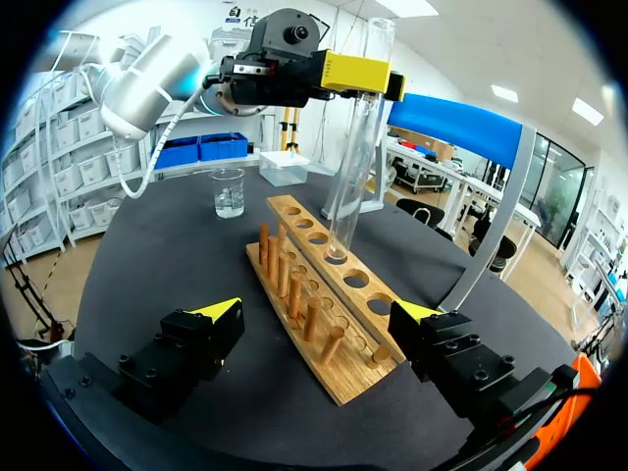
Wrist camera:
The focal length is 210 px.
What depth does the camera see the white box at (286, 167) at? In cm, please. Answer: In camera coordinates, the white box at (286, 167) has a depth of 51.3 cm.
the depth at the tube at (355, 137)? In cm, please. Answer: The tube at (355, 137) lies at roughly 12.8 cm from the camera.
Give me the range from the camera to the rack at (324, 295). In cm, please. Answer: From where the picture was taken, the rack at (324, 295) is about 22.9 cm away.
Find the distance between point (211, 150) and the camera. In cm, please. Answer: Point (211, 150) has a depth from the camera of 141.2 cm.
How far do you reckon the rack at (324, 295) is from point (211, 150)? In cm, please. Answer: Between the rack at (324, 295) and point (211, 150), the distance is 162.2 cm.
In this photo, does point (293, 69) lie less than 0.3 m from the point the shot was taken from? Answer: yes
